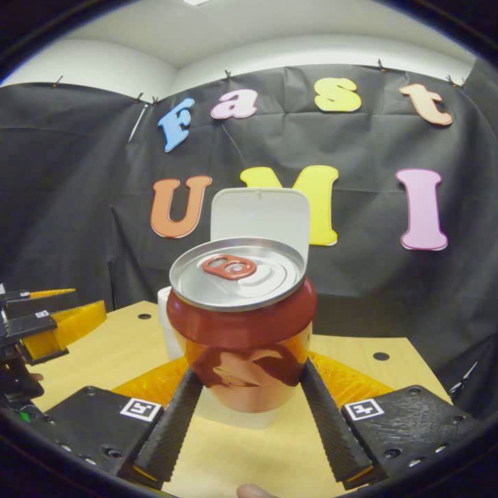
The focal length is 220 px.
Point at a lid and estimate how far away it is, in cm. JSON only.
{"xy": [234, 274], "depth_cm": 8.5}
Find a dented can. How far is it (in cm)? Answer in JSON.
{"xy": [241, 305], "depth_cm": 7.2}
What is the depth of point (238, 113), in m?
0.76
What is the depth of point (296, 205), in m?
0.38
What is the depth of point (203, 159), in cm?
83.4
